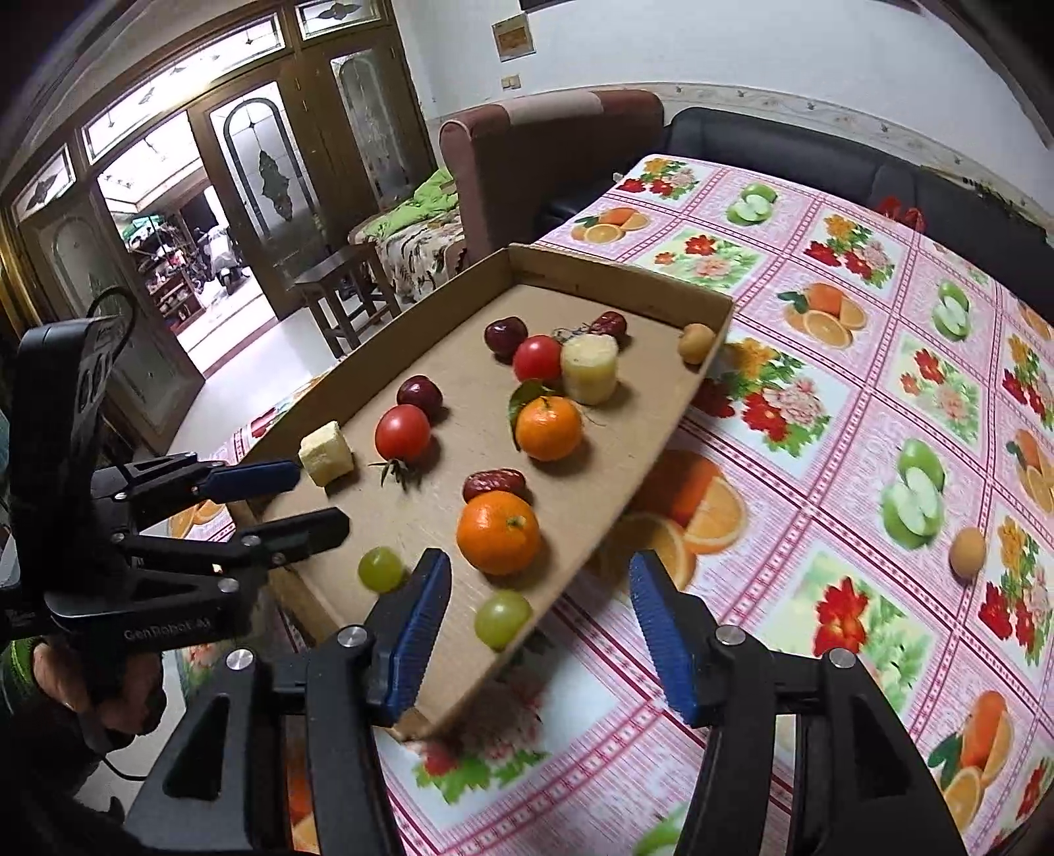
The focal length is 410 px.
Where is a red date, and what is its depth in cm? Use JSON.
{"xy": [492, 479], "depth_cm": 19.2}
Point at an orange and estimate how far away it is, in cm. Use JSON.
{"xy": [499, 539], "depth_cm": 16.2}
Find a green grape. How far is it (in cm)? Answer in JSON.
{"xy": [499, 619], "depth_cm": 14.9}
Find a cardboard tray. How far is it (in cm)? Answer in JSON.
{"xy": [554, 290], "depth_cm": 32.6}
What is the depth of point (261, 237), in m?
2.031
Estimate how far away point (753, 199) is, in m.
0.337
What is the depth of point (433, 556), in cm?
10.9
